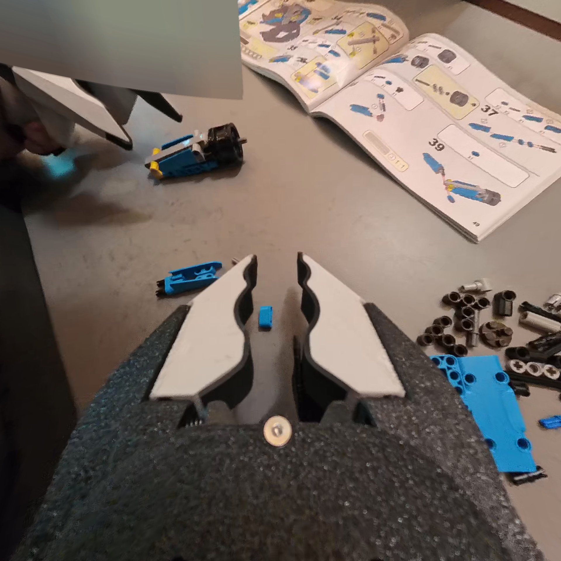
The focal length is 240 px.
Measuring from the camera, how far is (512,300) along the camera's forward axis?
145 mm

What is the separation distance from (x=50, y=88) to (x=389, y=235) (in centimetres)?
24.2

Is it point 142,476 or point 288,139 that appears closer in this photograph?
point 142,476

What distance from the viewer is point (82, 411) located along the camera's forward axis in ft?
0.556

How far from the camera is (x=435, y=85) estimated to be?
201mm

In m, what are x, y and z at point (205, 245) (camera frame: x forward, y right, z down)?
(0.201, -0.064, -0.030)

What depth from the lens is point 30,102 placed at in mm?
167

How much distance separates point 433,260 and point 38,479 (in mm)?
290

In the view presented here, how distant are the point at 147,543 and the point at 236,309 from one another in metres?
0.062

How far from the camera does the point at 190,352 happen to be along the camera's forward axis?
7.4cm

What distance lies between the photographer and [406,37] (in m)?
0.231

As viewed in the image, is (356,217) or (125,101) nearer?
(356,217)

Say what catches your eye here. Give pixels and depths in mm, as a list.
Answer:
- blue wedge-shaped panel (189,278): 191 mm
- open instruction booklet (425,106): 198 mm

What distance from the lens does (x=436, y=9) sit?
24.5cm

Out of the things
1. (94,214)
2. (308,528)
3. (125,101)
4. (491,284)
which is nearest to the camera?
(308,528)

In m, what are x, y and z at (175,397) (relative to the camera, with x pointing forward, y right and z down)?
(0.062, -0.028, 0.031)

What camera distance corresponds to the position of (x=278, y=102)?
24.1 cm

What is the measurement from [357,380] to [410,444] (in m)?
0.018
